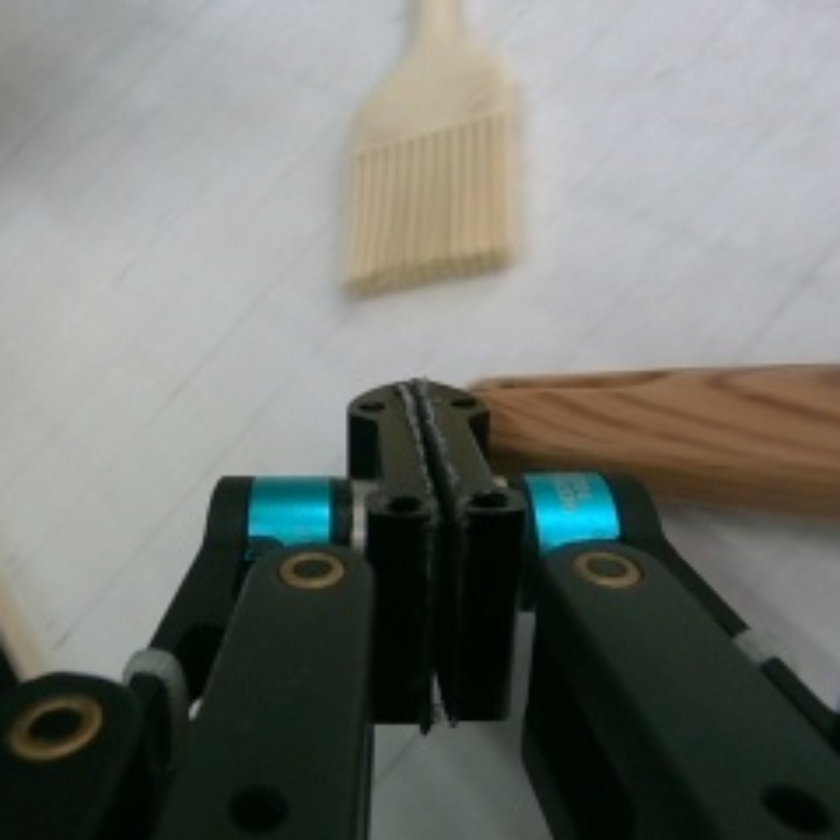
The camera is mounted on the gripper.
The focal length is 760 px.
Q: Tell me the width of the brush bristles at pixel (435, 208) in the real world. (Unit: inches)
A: 1.1 in or so.
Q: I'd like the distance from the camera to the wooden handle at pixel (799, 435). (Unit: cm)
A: Looks like 9.0 cm.
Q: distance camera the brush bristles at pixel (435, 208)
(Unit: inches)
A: 5.1 in or so.
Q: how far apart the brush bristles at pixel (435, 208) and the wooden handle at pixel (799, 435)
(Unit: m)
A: Around 0.067 m.
